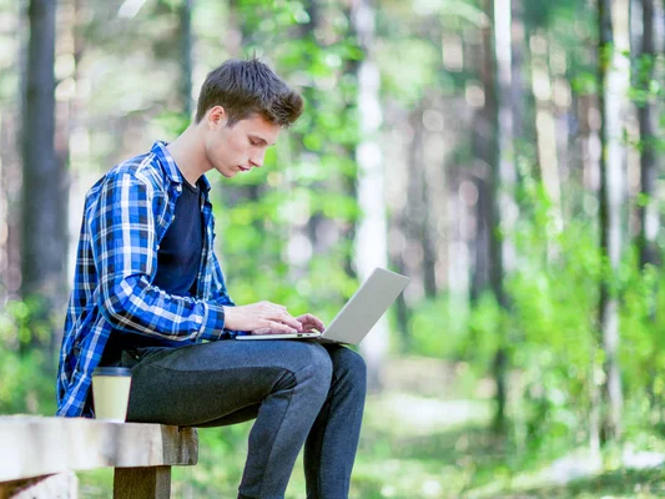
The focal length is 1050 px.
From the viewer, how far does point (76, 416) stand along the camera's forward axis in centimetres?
334

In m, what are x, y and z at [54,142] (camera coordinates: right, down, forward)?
(-3.16, -1.21, 11.93)

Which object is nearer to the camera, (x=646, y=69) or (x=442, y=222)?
(x=646, y=69)

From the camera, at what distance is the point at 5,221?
91.5 ft

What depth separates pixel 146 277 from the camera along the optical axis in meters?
3.20

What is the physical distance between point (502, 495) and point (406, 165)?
96.6 feet

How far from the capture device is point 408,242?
3919 centimetres

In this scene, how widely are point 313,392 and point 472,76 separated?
1870 centimetres

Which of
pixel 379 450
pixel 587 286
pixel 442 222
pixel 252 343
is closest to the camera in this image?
pixel 252 343

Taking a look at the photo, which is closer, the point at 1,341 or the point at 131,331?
the point at 131,331

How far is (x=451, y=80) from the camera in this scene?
2056 cm

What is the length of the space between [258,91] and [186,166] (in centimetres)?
35

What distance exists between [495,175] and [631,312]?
211 inches

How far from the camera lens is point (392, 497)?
20.0 ft

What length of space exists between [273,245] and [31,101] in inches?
169

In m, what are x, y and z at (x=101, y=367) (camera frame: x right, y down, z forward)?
(-0.71, 0.36, 3.24)

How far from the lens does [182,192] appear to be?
349cm

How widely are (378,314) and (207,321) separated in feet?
1.89

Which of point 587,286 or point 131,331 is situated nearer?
point 131,331

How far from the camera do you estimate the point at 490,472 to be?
7.13 meters

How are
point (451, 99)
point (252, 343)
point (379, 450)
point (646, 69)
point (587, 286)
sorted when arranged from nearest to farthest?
point (252, 343), point (646, 69), point (587, 286), point (379, 450), point (451, 99)

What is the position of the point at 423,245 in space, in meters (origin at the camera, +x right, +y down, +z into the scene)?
(2.99, -0.14, 34.59)

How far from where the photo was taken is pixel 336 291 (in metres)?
10.8
